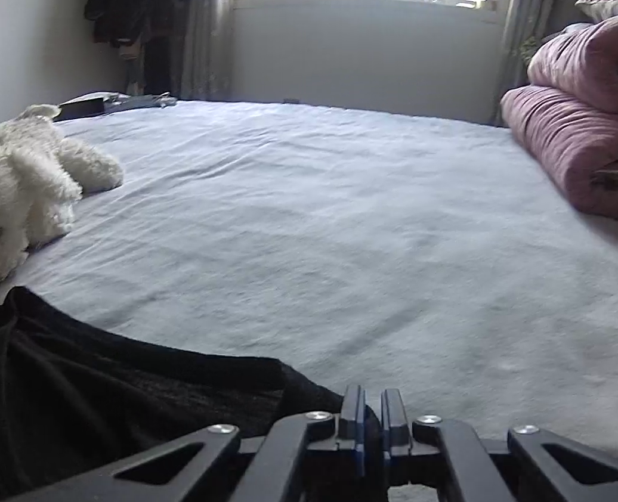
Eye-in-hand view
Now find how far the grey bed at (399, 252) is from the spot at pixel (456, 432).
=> 275 mm
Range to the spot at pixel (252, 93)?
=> 2328 mm
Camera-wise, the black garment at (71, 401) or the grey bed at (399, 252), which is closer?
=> the black garment
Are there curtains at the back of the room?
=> Yes, on both sides.
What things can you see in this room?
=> I can see a bed with a pale sheet, a fluffy white plush toy, folded pink bedding, a black cloth, curtains and a robot gripper.
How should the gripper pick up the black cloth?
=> Pinch a raised fold and lift gently.
